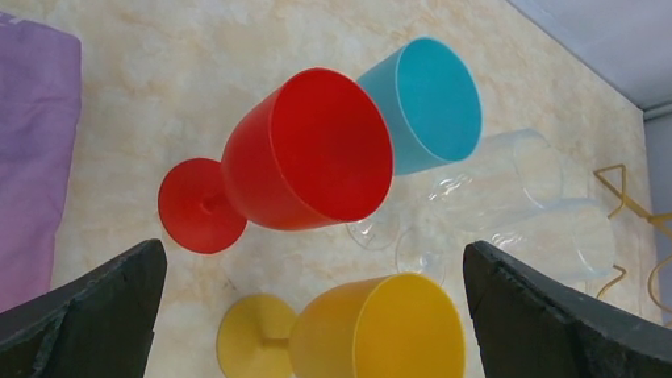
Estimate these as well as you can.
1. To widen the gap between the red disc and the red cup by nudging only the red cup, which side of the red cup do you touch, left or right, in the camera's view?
Left
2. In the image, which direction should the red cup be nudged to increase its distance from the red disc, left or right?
Right
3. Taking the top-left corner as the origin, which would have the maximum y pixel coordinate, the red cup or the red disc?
The red disc
